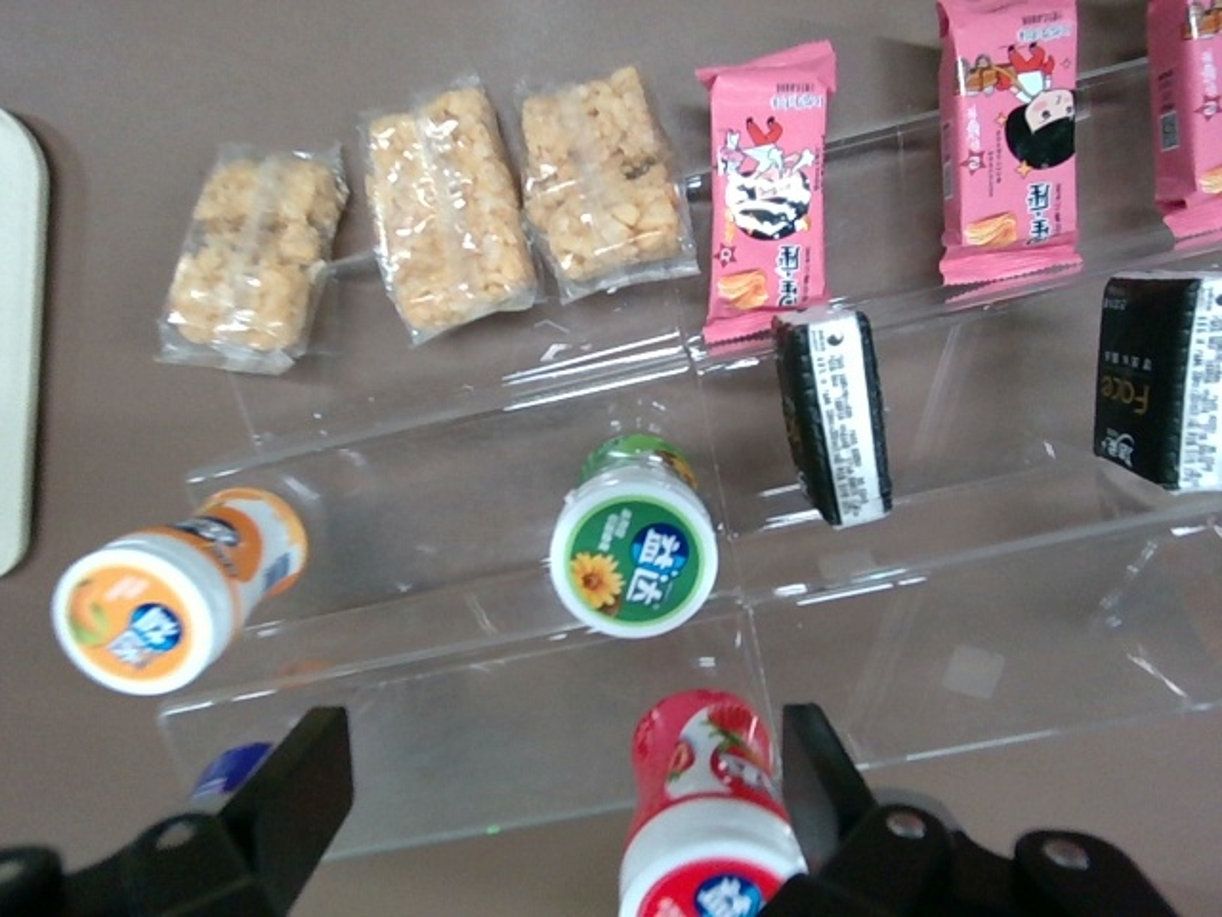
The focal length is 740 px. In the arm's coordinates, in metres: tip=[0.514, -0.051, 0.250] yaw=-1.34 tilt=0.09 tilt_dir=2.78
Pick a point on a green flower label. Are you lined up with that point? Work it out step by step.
Green flower label: pixel (634, 553)
Spot straight below the gripper: (604, 568)
Offset right in the picture ≈ 0.009 m
Offset up in the picture ≈ 0.005 m
Picture right, in the arm's axes = (cos(yaw), sin(yaw)) = (cos(-1.34), sin(-1.34)) = (0.229, -0.973)
Picture up, in the arm's axes = (-sin(yaw), cos(yaw)) = (0.973, 0.229)
Move = offset right × picture right + offset up × picture up = 0.009 × (0.229, -0.973) + 0.005 × (0.973, 0.229) = (0.007, -0.008) m
Goal = tip + move = (0.514, -0.051) + (0.007, -0.008) = (0.521, -0.059) m
Distance to move = √(0.007² + (-0.008)²) = 0.011 m
Lined up (within 0.02 m)? 0.011 < 0.02, so yes
